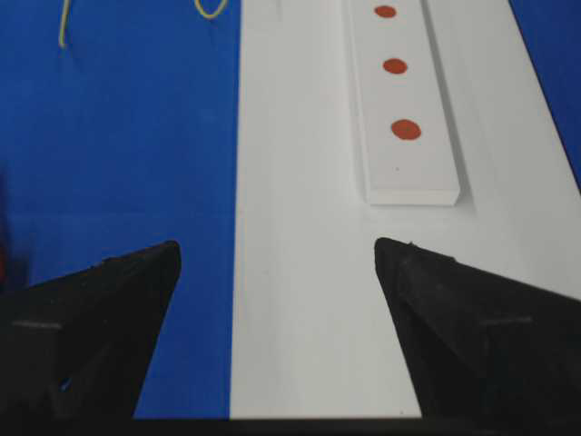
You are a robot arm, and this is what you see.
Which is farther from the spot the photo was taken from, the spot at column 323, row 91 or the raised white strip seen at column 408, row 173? the spot at column 323, row 91
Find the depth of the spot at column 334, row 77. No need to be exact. 0.43 meters
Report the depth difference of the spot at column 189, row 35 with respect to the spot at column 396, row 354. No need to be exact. 0.14 meters
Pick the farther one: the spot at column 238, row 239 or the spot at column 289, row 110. the spot at column 289, row 110
